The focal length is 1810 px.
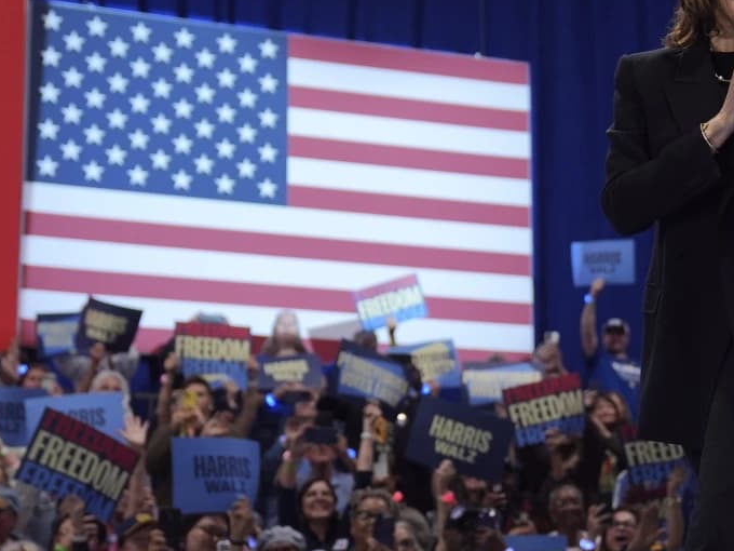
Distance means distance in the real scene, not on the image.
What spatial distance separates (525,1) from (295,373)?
537cm

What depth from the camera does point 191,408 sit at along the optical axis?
7.39 meters

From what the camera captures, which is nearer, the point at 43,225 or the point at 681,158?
the point at 681,158

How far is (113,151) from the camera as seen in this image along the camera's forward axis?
1133 centimetres

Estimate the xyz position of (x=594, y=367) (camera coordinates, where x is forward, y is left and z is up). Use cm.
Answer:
(1112, -140, -57)

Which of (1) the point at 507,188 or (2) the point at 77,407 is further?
(1) the point at 507,188

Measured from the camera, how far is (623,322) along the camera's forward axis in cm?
1159

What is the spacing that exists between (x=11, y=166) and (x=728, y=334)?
9061mm

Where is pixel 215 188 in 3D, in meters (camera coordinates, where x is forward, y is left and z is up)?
(11.59, 0.96, 0.55)

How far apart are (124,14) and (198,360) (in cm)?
405

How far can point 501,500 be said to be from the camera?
24.6ft

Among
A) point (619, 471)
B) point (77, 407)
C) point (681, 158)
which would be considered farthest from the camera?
point (619, 471)

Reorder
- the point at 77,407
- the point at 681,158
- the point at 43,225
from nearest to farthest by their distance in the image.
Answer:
the point at 681,158, the point at 77,407, the point at 43,225

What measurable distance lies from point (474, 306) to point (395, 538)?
549cm

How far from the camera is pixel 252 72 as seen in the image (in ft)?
38.8

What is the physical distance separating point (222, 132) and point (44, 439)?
224 inches

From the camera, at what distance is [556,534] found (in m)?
7.07

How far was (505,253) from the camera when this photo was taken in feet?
40.0

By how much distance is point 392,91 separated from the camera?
39.9 ft

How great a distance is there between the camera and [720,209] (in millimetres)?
2233

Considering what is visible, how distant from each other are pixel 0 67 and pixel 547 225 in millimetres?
3889

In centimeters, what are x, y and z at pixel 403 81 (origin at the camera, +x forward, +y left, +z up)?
(1222, -24, 130)

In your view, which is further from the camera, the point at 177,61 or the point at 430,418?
the point at 177,61
